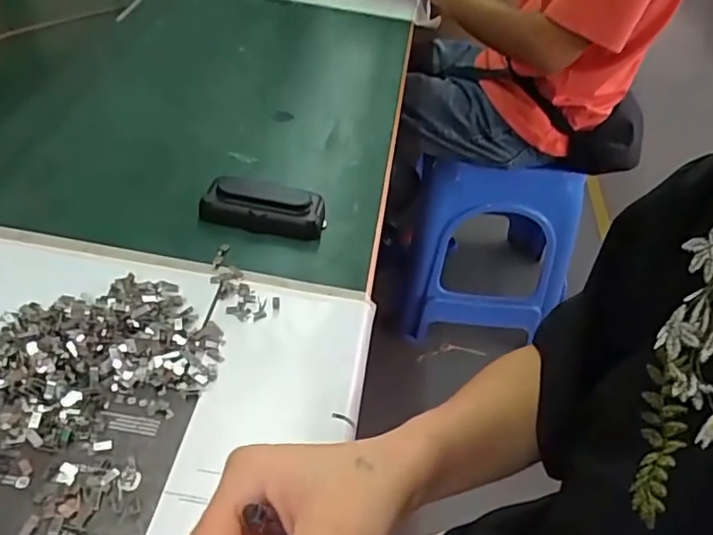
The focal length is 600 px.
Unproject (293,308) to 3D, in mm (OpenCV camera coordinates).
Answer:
(-50, 32, 473)

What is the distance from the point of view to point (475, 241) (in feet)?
5.383

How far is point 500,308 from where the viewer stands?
129.7 cm

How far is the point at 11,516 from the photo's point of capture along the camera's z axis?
34.0 centimetres

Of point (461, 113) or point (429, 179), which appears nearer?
point (461, 113)

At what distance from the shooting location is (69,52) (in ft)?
2.621

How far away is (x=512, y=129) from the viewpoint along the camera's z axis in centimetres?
102.3

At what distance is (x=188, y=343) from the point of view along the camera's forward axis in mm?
434

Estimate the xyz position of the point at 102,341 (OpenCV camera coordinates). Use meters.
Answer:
(-0.177, 0.051, 0.421)

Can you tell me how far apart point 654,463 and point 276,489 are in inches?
6.29

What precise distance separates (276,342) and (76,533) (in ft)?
0.581

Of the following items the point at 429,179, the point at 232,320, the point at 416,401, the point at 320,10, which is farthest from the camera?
the point at 416,401

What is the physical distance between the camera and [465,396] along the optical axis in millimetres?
361

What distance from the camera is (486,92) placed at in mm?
1031

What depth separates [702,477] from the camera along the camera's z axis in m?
0.222

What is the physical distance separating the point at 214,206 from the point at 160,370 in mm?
167

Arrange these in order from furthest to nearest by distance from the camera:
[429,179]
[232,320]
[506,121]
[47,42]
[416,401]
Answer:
[416,401] → [429,179] → [506,121] → [47,42] → [232,320]

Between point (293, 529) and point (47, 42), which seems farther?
point (47, 42)

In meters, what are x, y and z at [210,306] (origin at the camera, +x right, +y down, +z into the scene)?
(-0.112, 0.030, 0.462)

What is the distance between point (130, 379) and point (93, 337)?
0.143 ft

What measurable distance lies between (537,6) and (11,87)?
2.619ft

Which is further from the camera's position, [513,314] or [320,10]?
[513,314]

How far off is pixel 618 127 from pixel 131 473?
971mm
